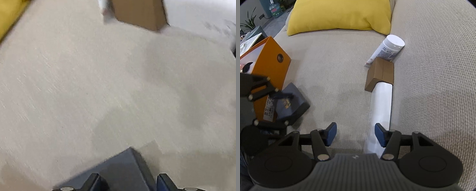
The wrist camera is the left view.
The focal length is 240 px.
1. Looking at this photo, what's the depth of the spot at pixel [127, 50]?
224 millimeters
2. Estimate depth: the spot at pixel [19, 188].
202 millimeters
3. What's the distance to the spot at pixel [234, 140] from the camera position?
159 millimeters
